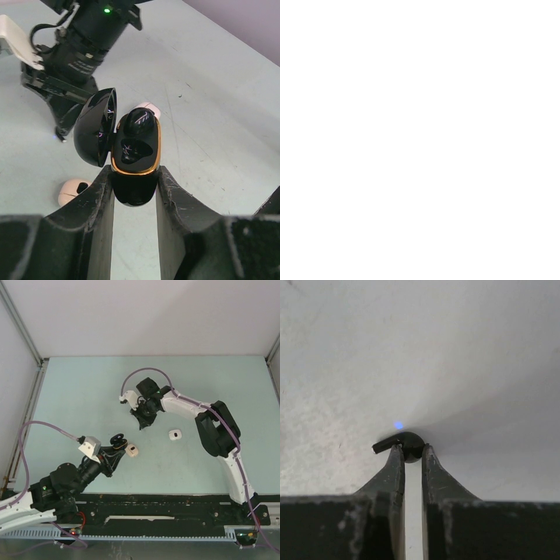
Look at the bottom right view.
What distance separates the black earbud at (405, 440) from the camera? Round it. About 15 centimetres from the camera.
